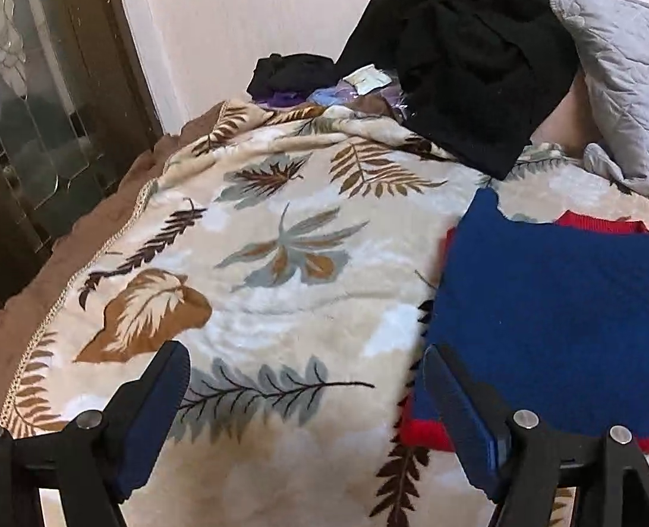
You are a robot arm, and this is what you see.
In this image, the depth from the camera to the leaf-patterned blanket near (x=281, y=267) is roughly 38 centimeters.
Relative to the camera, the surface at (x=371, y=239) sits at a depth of 38 centimeters.
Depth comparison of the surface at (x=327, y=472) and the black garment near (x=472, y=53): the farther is the black garment near (x=472, y=53).
